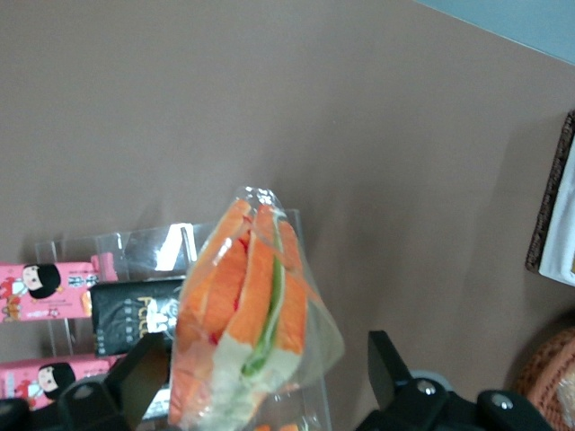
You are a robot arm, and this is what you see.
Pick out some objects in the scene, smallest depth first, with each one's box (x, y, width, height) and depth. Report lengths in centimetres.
1. plastic-wrapped sandwich: [170, 188, 173, 243], 12.7 cm
2. black packet: [90, 278, 94, 78], 24.8 cm
3. pink tissue packet: [0, 355, 117, 55], 29.2 cm
4. pink tissue packet: [0, 253, 118, 69], 29.4 cm
5. brown wicker basket: [514, 328, 61, 103], 35.7 cm
6. clear plastic container: [36, 209, 296, 222], 36.6 cm
7. plastic-wrapped sandwich: [526, 111, 49, 175], 37.9 cm

